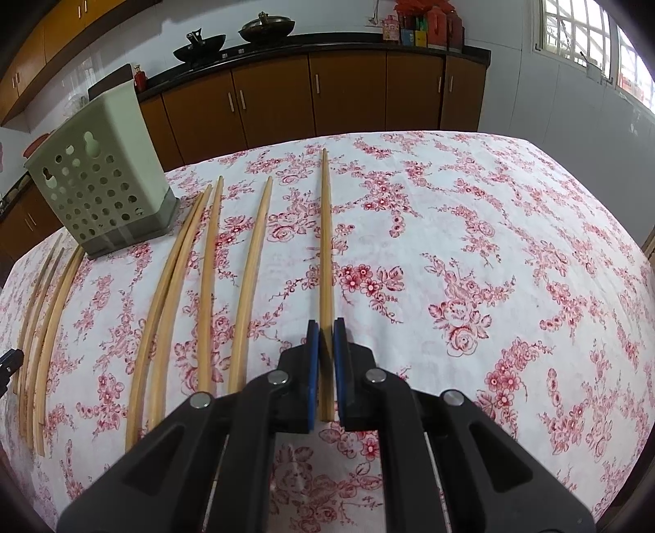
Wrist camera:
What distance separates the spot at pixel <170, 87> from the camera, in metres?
0.818 metres
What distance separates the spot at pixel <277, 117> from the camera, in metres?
1.132 metres
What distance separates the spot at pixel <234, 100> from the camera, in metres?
0.994 metres
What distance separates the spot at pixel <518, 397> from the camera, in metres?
0.093 metres
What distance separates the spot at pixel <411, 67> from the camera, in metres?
1.015 metres
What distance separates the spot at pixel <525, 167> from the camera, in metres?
0.264 metres
